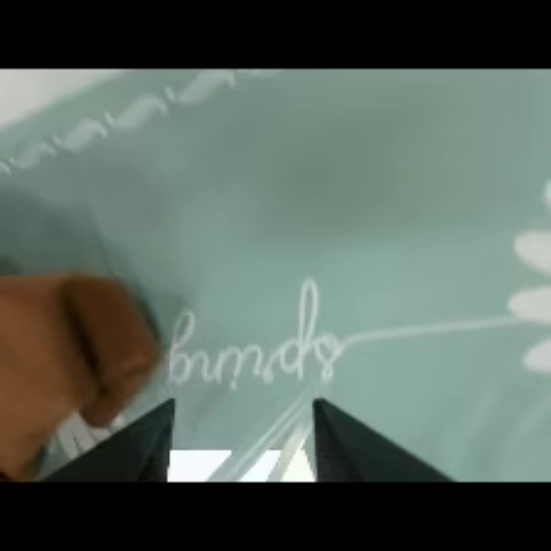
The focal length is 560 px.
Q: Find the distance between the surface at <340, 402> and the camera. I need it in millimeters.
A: 244 mm
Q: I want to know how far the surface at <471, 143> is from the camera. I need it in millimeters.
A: 187 mm
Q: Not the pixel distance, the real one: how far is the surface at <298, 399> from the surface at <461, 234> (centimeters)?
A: 10.2 cm
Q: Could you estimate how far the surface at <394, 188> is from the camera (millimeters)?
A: 203 mm
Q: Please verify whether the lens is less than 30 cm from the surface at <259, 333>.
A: Yep
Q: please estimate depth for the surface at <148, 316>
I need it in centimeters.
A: 28.6 cm
